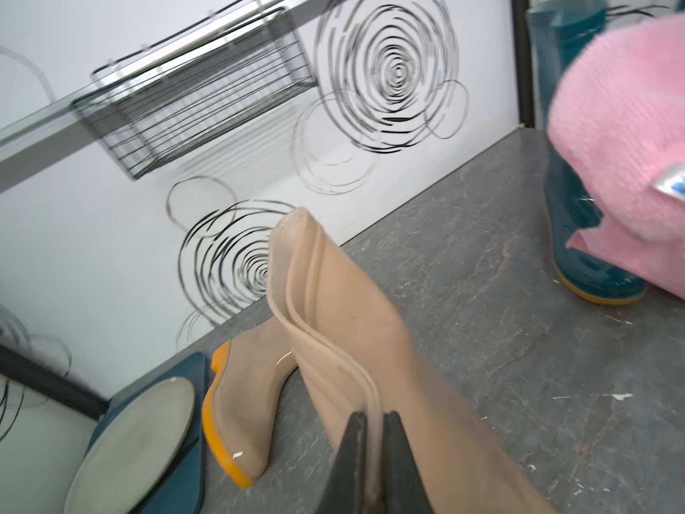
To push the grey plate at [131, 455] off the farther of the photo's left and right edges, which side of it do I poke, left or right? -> left
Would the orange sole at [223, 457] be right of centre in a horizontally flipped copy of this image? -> yes
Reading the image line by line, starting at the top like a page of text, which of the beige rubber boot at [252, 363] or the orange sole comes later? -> the orange sole
